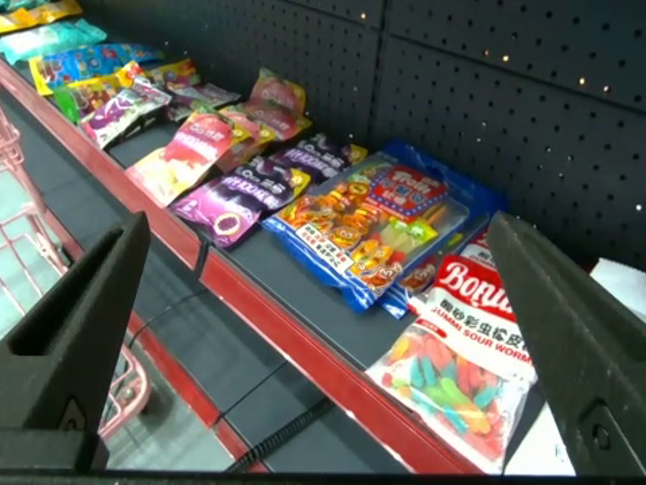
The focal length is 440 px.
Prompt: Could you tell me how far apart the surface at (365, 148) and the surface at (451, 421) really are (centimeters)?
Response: 41 cm

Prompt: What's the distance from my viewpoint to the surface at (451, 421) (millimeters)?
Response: 368 mm

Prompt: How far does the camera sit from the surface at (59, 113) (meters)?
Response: 0.70 m

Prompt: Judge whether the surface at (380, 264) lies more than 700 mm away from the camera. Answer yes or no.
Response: No

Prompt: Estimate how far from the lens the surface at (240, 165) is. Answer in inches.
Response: 24 in

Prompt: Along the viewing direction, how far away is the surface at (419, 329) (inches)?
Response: 16 in

